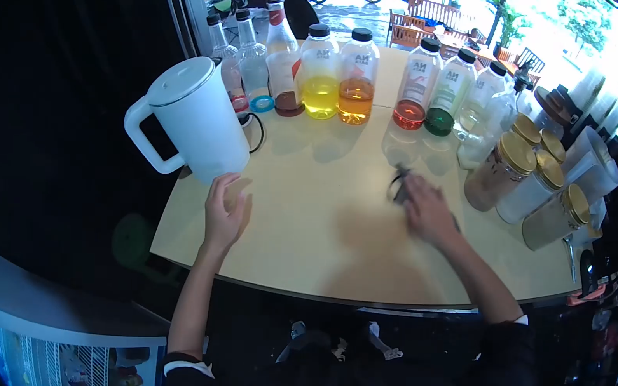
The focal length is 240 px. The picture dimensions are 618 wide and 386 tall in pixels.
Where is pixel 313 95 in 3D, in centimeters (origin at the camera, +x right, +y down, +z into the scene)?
(0.8, -24.1, 55.7)

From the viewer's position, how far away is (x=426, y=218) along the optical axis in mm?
387

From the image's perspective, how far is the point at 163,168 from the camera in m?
0.417

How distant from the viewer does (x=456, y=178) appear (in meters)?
0.468

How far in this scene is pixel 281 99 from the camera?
0.564 m

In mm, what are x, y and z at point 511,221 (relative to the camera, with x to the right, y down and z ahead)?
(467, 66, 401)

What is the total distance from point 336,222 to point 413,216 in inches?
5.72

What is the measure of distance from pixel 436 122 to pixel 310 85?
0.333m

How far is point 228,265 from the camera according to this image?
407mm

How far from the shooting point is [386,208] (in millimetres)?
439

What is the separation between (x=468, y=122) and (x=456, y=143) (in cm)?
6.6

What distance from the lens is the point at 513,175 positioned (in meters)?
0.304

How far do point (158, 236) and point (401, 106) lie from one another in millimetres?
651

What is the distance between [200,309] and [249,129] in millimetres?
436

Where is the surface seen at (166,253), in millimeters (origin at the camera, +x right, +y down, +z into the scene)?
(-292, 122, 413)

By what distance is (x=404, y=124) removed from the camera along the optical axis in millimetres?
549

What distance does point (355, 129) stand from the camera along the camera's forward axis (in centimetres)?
55.1

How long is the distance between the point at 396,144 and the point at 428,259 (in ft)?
0.910
